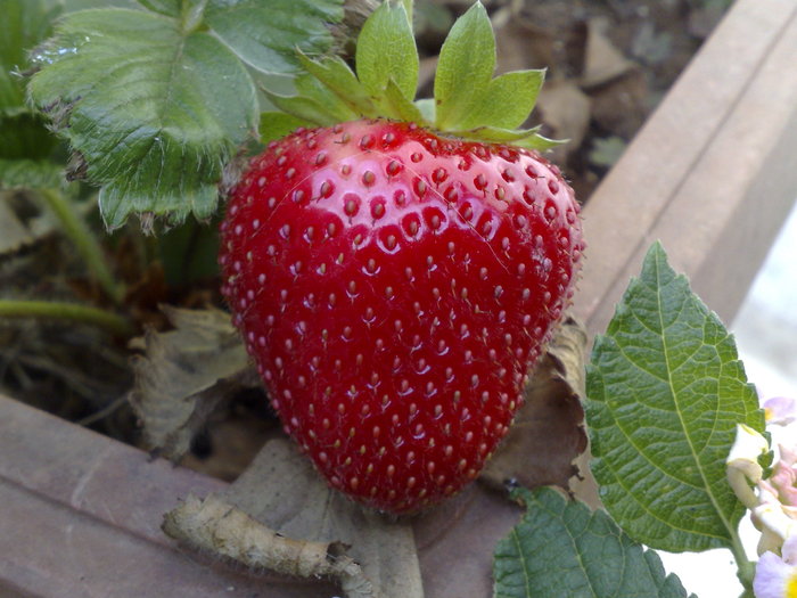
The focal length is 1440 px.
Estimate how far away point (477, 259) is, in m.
0.149
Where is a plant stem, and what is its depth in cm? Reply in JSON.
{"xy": [84, 244], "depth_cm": 20.1}
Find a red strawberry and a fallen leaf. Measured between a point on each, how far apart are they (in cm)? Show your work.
Red strawberry: at (397, 297), depth ≈ 14.7 cm
Fallen leaf: at (547, 419), depth ≈ 16.8 cm
Difference across the image ≈ 2.3 cm
Depth difference = 16.8 - 14.7 = 2.1 cm
Distance = sqrt(difference across the image^2 + depth difference^2) = sqrt(2.3^2 + 2.1^2) = 3.1 cm
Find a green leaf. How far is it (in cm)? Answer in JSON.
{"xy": [668, 414], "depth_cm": 14.9}
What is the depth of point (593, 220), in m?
0.202
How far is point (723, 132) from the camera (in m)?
0.222
